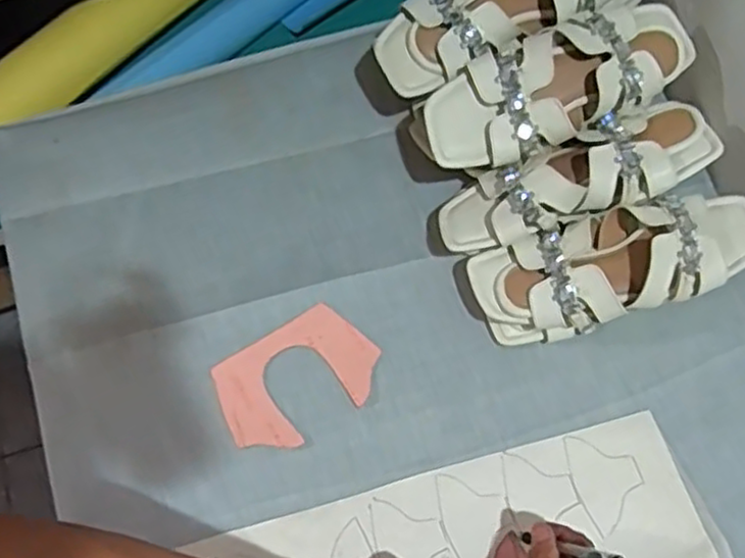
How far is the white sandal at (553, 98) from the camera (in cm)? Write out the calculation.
Endpoints: (415, 139), (684, 29)
Physical size ≈ 25.8 cm
Size in pixels = √((684 - 415)² + (139 - 29)²) = 291 px
Focal length ≈ 720 px
Distance from the camera = focal length · physical size / size in pixels = 720 · 25.8 / 291 = 63.8 cm
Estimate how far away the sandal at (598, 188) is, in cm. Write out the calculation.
Endpoints: (441, 238), (714, 130)
Physical size ≈ 26.4 cm
Size in pixels = √((714 - 441)² + (238 - 130)²) = 294 px
Distance from the camera = focal length · physical size / size in pixels = 720 · 26.4 / 294 = 64.7 cm
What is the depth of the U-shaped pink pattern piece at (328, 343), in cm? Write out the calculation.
Endpoints: (230, 434), (377, 345)
Physical size ≈ 15.8 cm
Size in pixels = √((377 - 230)² + (434 - 345)²) = 172 px
Distance from the camera = focal length · physical size / size in pixels = 720 · 15.8 / 172 = 66.1 cm
